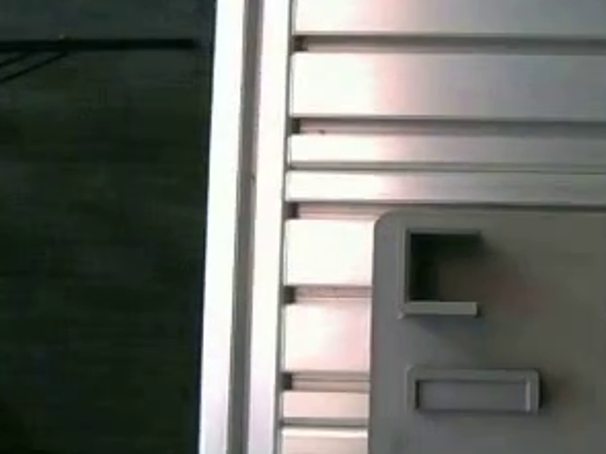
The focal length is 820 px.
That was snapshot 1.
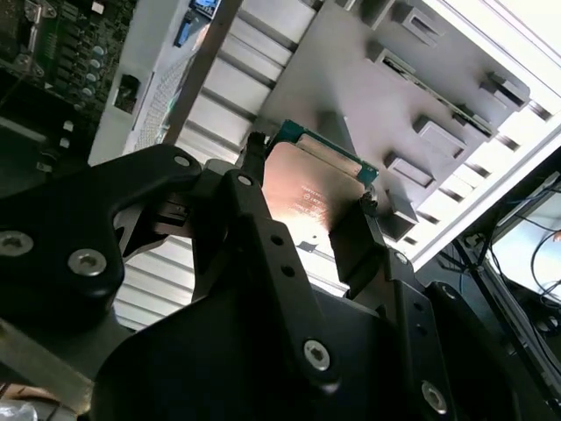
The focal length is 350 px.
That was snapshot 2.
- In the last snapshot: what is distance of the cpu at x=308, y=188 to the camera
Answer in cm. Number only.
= 14.7
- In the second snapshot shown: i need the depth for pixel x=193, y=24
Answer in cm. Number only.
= 18.7
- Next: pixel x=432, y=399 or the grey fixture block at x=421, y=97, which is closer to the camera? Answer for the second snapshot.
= pixel x=432, y=399
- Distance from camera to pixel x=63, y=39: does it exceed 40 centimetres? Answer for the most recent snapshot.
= no
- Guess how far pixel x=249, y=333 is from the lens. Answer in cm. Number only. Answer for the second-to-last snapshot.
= 39.2
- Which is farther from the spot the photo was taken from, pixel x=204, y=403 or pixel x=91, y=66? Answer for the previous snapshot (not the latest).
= pixel x=91, y=66
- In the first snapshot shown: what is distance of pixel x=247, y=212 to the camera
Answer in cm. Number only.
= 39.7
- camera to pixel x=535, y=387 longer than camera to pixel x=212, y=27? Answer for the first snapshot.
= no
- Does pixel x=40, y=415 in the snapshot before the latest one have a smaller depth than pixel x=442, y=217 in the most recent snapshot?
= no
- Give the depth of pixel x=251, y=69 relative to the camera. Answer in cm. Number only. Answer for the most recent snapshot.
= 33.3
